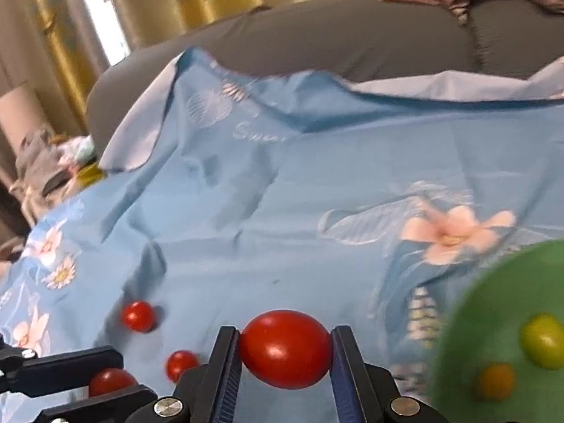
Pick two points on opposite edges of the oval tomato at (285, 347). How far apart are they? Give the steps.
Actual size ≈ 2.4 cm
Edges: (278, 387), (293, 311)
Apparent size = √((293 - 278)² + (387 - 311)²) = 77 px
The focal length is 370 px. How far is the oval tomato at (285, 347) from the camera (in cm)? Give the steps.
Depth = focal length × actual size / apparent size = 370 × 2.4 / 77 = 11.5 cm
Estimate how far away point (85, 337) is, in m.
0.345
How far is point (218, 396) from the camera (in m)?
0.083
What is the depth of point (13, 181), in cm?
117.0
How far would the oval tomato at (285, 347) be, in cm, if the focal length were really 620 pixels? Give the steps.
Depth = focal length × actual size / apparent size = 620 × 2.4 / 77 = 19.3 cm
